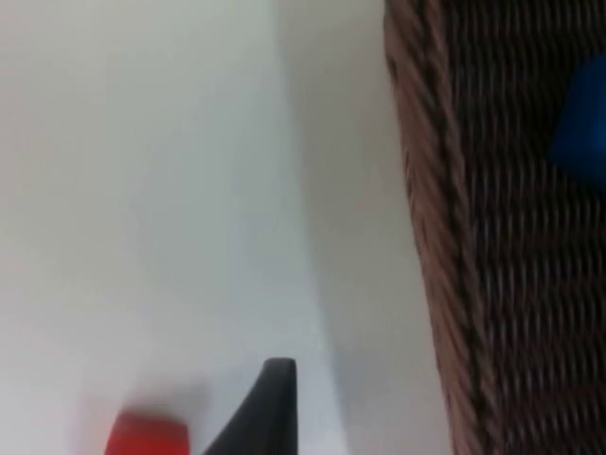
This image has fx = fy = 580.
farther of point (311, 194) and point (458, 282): Point (311, 194)
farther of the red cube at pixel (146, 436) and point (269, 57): Point (269, 57)
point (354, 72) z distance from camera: 25.5 centimeters
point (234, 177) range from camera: 24.2 centimeters
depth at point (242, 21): 24.5 centimeters
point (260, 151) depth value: 24.5 centimeters
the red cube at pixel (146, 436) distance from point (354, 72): 17.0 centimeters
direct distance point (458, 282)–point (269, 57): 12.4 centimeters
